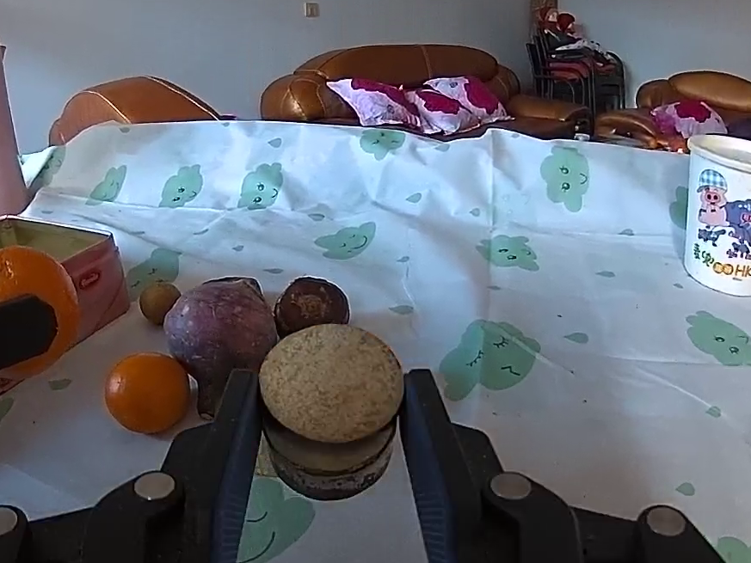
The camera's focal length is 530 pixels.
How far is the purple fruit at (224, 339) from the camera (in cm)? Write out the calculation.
Physical span ≈ 4.6 cm
Edges: (180, 361), (273, 316)
Span in pixels = √((273 - 180)² + (361 - 316)²) = 103 px
Depth = focal length × physical span / span in pixels = 530 × 4.6 / 103 = 23.7 cm
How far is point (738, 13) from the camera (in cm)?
279.1
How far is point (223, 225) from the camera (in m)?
0.45
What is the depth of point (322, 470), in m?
0.11
